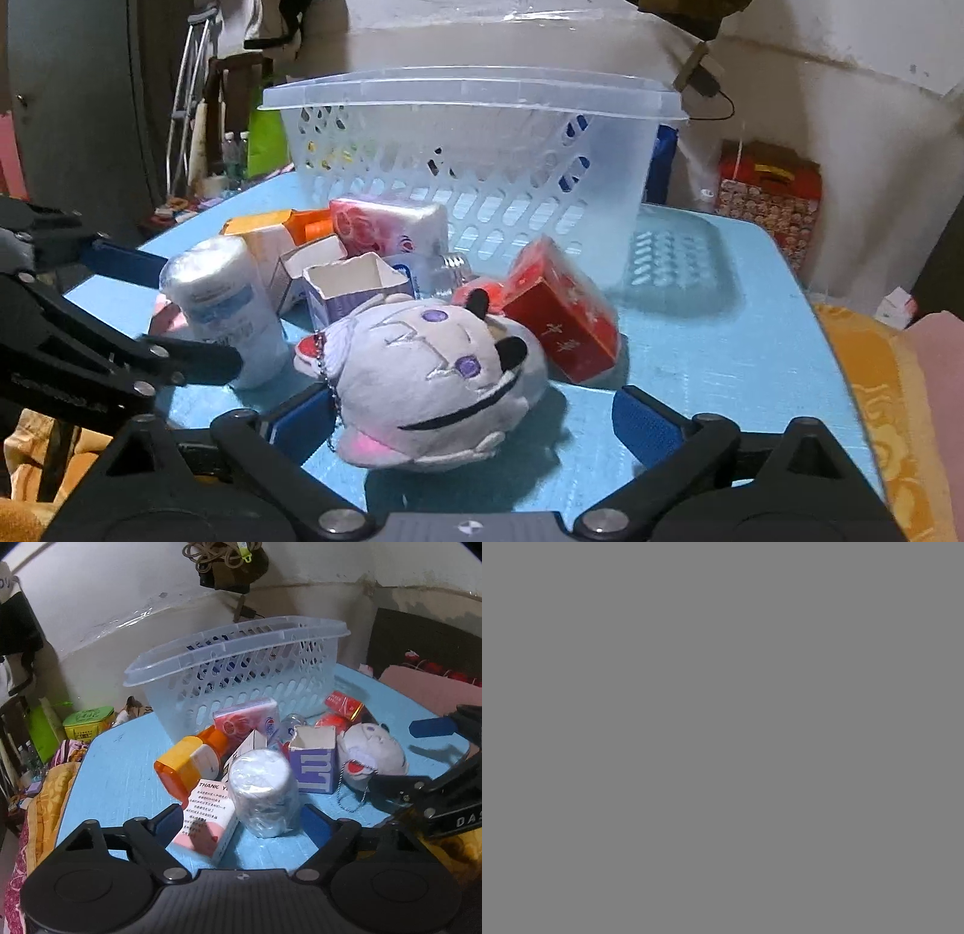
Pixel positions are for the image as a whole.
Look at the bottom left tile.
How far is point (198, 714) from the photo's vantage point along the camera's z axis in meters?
0.246

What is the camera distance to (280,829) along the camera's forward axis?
0.523ft

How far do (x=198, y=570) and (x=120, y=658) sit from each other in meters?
0.533

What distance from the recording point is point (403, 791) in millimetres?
117

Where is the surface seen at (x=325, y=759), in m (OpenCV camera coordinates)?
(0.068, 0.003, 0.168)

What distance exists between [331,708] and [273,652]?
9.0cm

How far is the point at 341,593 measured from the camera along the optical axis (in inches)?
34.50

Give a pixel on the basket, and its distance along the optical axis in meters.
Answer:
(238, 675), 0.226 meters

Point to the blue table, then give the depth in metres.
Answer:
(120,771), 0.289 metres

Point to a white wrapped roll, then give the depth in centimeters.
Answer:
(263, 792), 12.8 centimeters

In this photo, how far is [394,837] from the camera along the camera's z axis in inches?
3.03

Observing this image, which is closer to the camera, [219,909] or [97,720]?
[219,909]

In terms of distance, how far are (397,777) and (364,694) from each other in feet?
0.847

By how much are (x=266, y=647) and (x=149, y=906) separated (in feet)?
0.732

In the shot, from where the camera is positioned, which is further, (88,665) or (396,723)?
(88,665)

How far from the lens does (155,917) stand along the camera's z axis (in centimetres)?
4.0

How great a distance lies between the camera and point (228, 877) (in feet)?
0.193

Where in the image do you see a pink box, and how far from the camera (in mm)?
(208,822), 163 mm

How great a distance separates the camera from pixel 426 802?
9.4cm

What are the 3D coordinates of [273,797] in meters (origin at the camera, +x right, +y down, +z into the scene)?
(0.020, 0.025, 0.130)

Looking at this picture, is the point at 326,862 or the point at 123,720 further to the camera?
the point at 123,720
